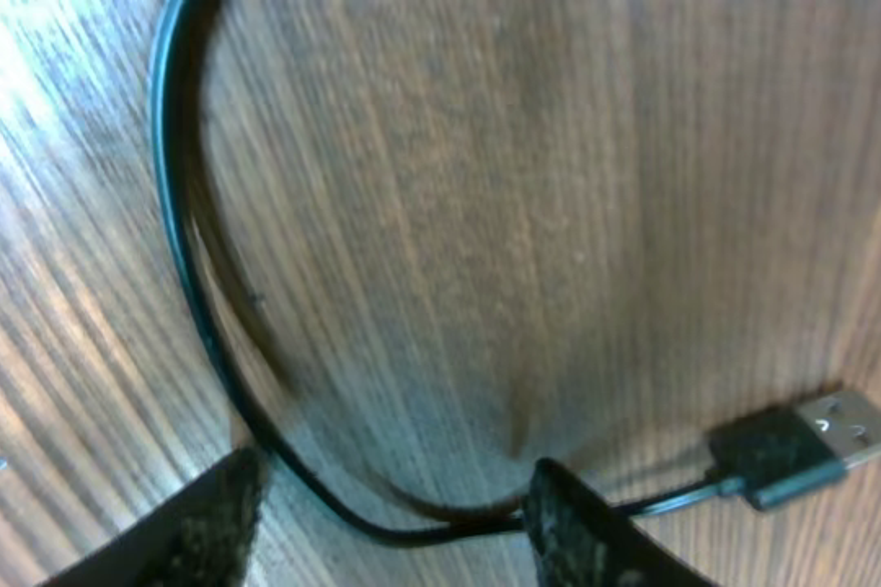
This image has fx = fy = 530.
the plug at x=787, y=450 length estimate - 3.3 cm.
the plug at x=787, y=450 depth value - 10.2 cm.
